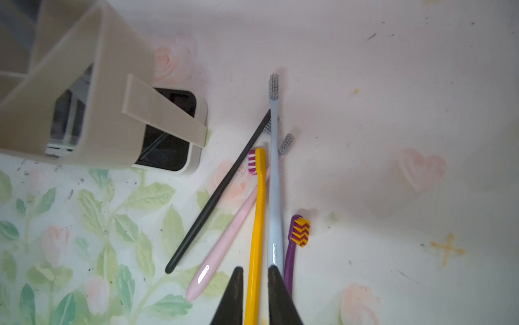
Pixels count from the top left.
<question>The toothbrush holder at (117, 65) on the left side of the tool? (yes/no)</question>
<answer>yes</answer>
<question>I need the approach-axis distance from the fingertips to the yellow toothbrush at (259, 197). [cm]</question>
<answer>About 8.6 cm, forward only.</answer>
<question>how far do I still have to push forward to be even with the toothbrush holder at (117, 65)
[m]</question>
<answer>0.042 m along the approach axis.</answer>
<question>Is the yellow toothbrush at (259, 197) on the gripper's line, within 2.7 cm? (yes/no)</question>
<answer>yes</answer>
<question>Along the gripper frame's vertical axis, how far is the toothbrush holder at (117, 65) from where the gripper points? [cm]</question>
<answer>The gripper should go 9.1 cm up.</answer>
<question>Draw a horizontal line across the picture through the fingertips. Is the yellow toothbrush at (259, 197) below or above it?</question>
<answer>The yellow toothbrush at (259, 197) appears above the fingertips in the picture.</answer>
